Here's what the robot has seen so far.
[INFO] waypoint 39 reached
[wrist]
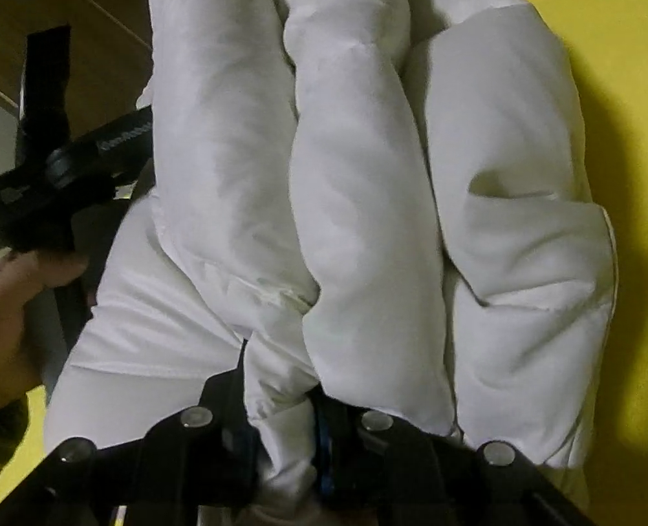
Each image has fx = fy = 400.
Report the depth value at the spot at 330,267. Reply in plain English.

Roughly 91 mm.

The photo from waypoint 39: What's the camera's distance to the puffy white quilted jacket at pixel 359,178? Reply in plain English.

About 91 mm from the camera.

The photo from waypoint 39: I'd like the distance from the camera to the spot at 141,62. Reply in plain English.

It's about 1111 mm away.

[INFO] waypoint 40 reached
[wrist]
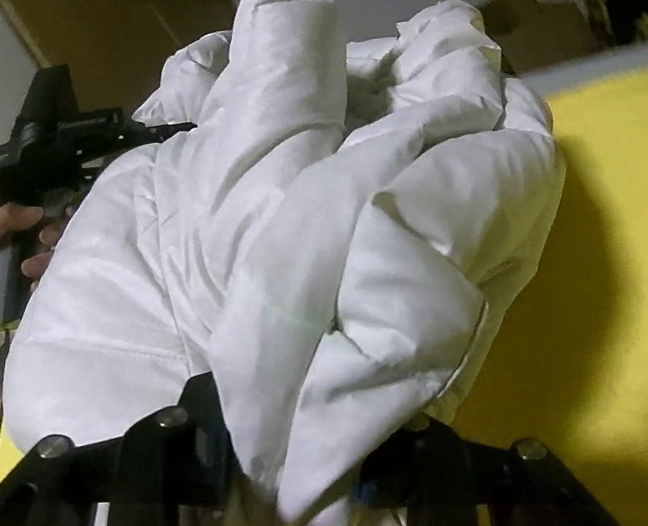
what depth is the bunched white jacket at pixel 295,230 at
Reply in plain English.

About 88 mm.

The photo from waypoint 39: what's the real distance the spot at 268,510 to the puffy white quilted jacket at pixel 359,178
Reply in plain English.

roughly 78 mm

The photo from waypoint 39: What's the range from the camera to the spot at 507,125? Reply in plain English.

89 mm from the camera.

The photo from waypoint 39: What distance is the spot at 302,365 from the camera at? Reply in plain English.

Around 93 mm.

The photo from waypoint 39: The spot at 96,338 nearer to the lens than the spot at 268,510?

no

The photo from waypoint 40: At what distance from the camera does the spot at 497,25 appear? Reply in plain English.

About 1079 mm.

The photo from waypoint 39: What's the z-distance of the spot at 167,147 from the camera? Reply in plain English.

It's about 108 mm away.

